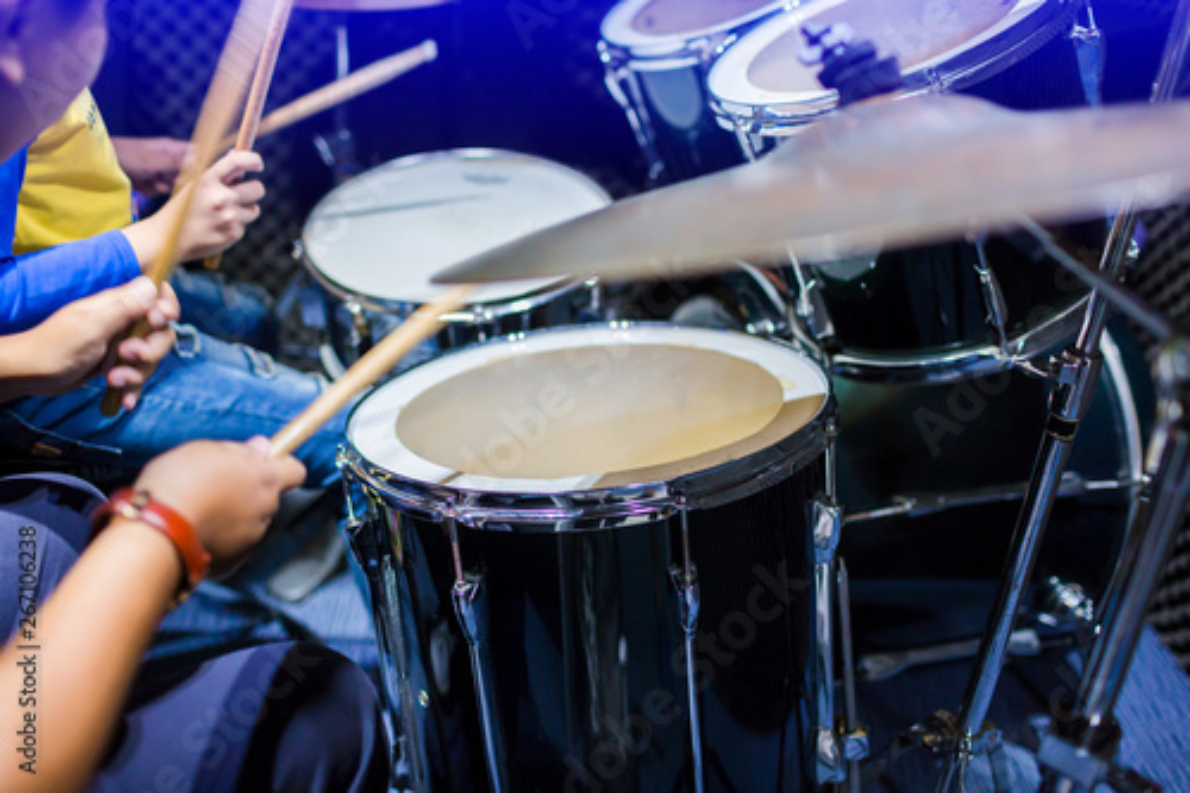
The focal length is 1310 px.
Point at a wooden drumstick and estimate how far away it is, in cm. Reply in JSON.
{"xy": [346, 89], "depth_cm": 139.4}
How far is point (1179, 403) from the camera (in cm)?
66.3
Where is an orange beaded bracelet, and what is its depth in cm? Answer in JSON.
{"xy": [165, 527], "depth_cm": 74.9}
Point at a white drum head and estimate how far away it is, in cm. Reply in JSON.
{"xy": [586, 408], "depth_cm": 108.3}
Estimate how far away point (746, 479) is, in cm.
89.2
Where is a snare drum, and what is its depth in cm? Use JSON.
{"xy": [434, 236], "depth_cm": 145.1}
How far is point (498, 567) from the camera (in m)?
0.899
